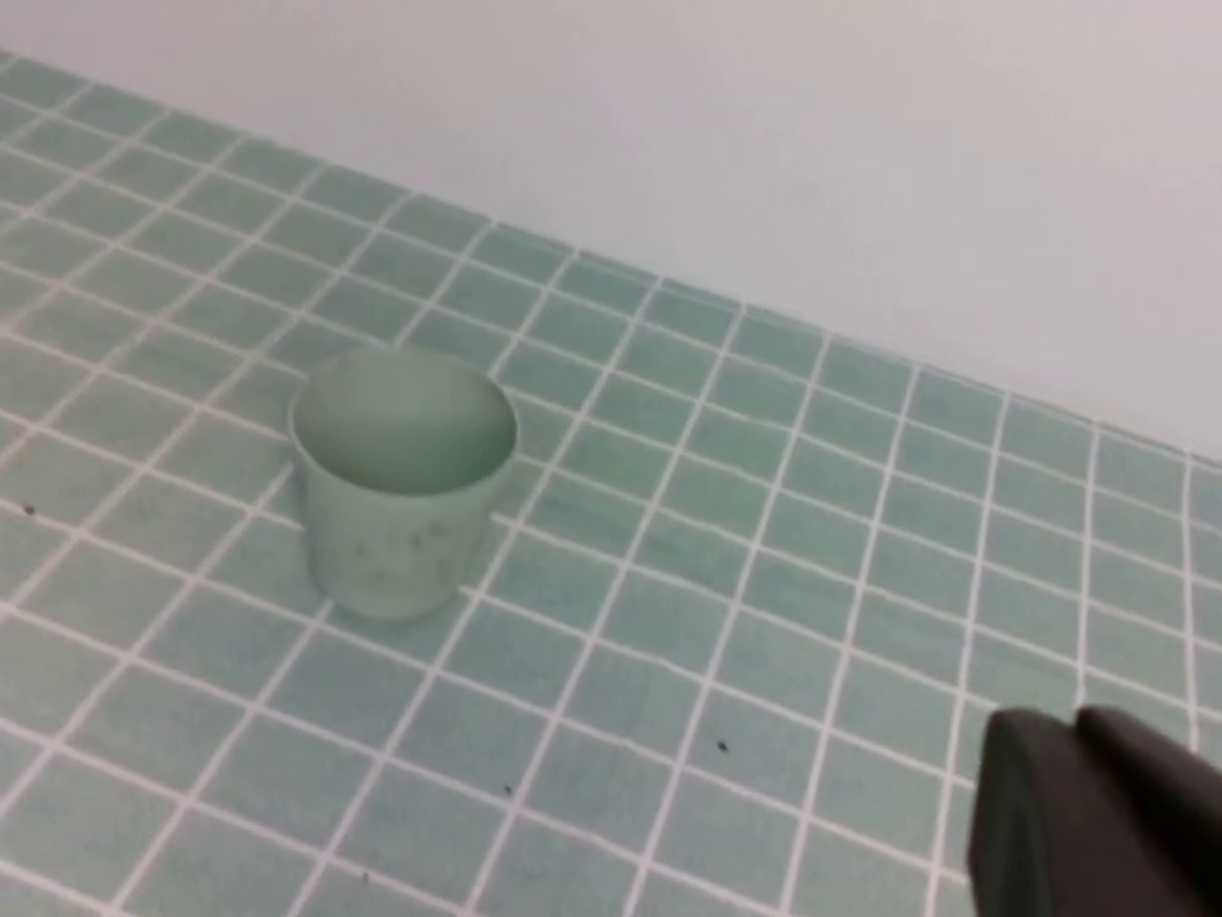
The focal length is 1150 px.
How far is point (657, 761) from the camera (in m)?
0.42
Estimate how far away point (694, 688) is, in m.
0.45
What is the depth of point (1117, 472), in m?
0.59
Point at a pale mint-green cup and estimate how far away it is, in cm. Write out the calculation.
Pixel: (405, 434)
Edge pixels: (343, 606), (428, 353)
Size in the image = √((428 - 343)² + (606 - 353)²) = 267 px
Physical size ≈ 9.9 cm
Depth = focal length · physical size / size in the image = 1150 · 9.9 / 267 = 42.6 cm
